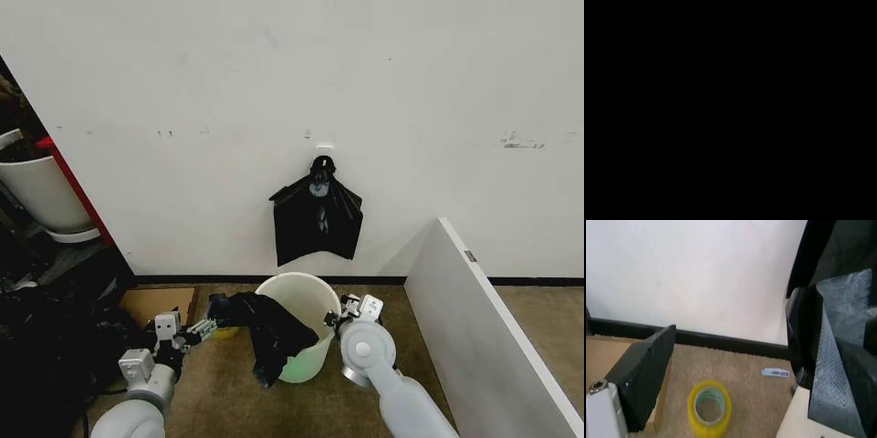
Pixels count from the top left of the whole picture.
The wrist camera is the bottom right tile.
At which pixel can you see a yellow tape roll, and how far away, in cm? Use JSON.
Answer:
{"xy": [709, 408], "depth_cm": 50.2}

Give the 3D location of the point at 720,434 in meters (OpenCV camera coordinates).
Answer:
(-0.028, 0.215, 0.454)

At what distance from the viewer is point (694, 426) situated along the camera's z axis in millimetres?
435

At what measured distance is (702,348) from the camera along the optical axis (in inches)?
24.57

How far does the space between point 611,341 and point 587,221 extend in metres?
0.246

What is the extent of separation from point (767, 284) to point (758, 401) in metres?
0.278

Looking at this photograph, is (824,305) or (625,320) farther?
(625,320)

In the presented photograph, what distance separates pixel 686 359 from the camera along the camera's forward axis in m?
0.587

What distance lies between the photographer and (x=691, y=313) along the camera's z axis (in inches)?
21.99

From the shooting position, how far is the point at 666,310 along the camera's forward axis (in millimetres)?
551

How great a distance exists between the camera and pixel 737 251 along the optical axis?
17.84 inches

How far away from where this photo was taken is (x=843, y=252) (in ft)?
1.265

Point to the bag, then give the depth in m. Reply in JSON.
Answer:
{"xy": [846, 251], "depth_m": 0.386}

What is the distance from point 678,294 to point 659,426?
0.290 meters

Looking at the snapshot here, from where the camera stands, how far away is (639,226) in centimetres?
41.6

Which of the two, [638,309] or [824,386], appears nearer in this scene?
[824,386]

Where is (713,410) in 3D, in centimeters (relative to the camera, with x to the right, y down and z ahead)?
(-5.3, 18.2, 50.1)

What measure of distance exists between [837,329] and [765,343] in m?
0.528

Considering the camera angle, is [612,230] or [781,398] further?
[781,398]
